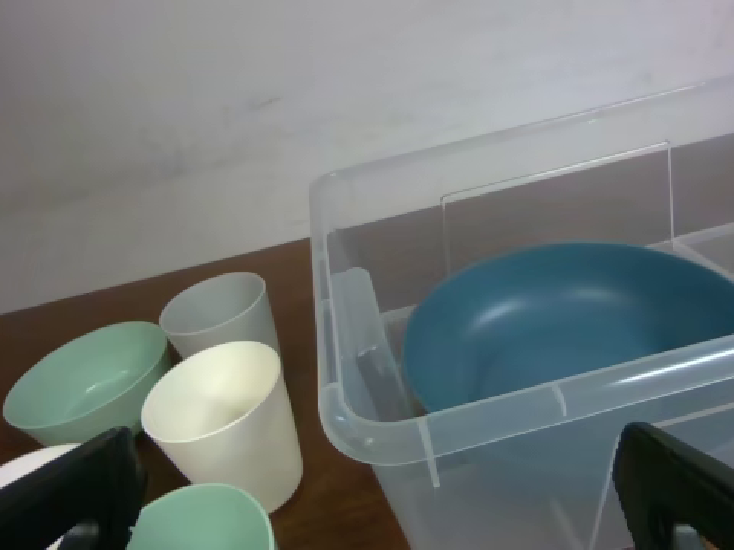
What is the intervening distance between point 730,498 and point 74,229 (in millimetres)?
670

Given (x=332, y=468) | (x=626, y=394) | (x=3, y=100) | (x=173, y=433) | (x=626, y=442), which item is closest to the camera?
(x=626, y=442)

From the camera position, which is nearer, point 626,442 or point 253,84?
point 626,442

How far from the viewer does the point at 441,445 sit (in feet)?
0.478

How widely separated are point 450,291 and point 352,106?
30.8 centimetres

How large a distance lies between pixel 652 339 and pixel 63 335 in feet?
1.877

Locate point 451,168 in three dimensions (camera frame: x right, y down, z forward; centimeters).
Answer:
(6.6, -8.2, 38.3)

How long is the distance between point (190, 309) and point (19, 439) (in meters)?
0.195

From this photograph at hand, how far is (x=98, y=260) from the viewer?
619mm

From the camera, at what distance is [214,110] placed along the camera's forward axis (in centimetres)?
55.5

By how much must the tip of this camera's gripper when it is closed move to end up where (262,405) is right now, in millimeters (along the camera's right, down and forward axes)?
(-58, 36, 172)

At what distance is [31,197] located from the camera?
57.8cm

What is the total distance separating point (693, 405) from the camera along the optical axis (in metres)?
0.165

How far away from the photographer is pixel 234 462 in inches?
10.53

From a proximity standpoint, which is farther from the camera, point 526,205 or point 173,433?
point 526,205

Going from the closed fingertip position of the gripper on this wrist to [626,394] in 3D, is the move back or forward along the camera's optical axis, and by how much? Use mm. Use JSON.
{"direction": "forward", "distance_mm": 48}

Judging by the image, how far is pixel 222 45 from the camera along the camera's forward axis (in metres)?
0.526

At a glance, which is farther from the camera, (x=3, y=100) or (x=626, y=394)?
(x=3, y=100)

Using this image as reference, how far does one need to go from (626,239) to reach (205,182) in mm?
454

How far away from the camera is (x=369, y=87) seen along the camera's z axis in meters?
0.560

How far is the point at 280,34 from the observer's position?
52.7 centimetres

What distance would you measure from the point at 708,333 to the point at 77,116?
61.3 centimetres

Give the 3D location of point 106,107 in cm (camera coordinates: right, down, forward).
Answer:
(-28.1, -18.1, 54.2)

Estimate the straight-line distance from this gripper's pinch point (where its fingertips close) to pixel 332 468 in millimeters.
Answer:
241

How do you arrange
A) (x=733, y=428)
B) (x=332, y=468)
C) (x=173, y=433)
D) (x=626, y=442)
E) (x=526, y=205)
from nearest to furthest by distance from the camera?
1. (x=626, y=442)
2. (x=733, y=428)
3. (x=173, y=433)
4. (x=332, y=468)
5. (x=526, y=205)

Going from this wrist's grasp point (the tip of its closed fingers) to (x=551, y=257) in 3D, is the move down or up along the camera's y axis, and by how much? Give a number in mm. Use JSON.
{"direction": "up", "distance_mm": 47}

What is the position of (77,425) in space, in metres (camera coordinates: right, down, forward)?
(-0.198, 0.103, 0.345)
